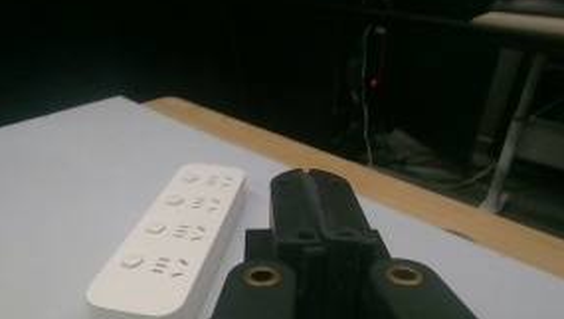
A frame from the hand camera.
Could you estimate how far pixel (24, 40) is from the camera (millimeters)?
Maybe 1001 mm.
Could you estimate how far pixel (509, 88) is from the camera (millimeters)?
Maybe 1807 mm.
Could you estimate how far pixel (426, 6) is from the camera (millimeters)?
Maybe 2006 mm.
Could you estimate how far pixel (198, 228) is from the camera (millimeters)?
Maybe 345 mm.
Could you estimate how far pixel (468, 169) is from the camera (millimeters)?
Maybe 1929 mm.
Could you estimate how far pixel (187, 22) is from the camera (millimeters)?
Maybe 1553 mm.
